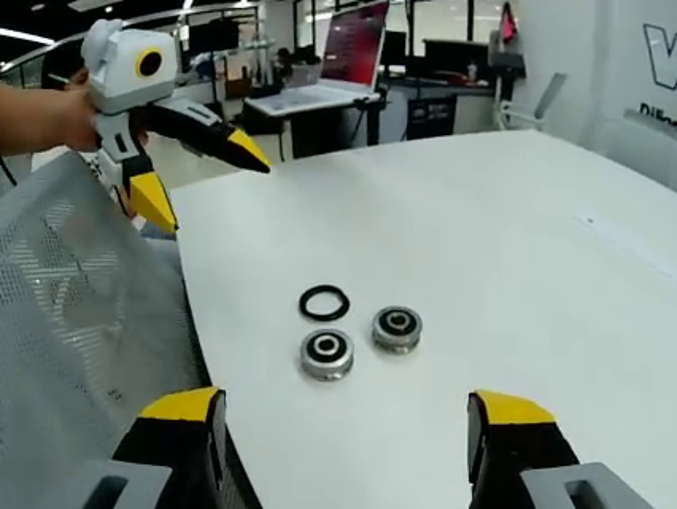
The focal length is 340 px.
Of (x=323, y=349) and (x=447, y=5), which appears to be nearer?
(x=323, y=349)

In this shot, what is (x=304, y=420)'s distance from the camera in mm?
224

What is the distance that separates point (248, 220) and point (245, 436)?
1.055ft

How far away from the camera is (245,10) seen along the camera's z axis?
4.083 metres

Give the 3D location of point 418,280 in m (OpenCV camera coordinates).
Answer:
(0.086, 0.029, 0.354)

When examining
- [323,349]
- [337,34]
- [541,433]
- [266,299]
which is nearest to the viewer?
[541,433]

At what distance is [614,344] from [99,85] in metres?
0.540

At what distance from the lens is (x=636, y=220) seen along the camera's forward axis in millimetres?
469

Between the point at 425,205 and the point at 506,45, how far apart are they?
2338 mm

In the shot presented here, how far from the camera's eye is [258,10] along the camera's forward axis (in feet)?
13.392

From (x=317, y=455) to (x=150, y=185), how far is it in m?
0.222

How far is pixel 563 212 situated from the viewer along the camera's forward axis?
0.491 meters

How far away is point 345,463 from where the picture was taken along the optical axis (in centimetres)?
19.6

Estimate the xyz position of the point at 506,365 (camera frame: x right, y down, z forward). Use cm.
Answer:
(14.3, 9.8, 25.5)

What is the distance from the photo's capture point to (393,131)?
2.021m

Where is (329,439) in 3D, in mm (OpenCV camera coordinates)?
(-7, 130, 211)

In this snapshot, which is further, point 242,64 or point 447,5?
point 242,64

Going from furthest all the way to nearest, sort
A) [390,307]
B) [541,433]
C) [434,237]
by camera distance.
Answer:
1. [434,237]
2. [390,307]
3. [541,433]

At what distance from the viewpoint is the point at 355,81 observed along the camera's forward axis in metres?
0.737

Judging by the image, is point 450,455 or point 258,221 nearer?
point 450,455

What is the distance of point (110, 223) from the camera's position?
0.274 m

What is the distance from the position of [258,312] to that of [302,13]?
5.610 m

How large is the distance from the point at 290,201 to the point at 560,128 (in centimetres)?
212.0
